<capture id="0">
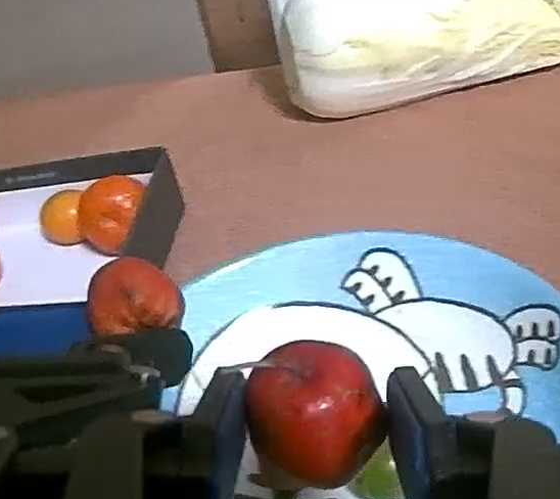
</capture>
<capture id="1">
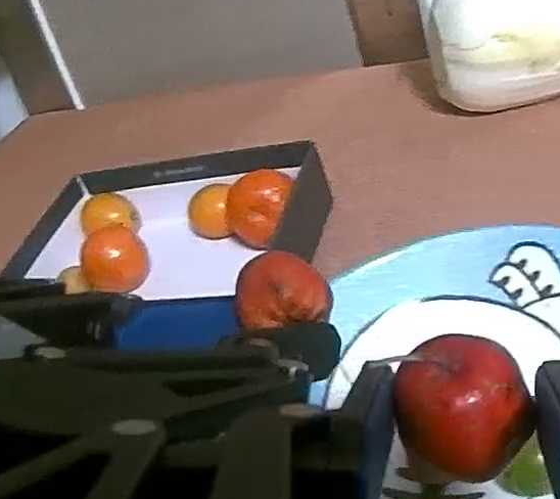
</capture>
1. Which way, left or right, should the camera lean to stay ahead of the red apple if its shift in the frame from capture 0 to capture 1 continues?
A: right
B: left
A
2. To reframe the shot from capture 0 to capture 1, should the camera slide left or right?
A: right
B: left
B
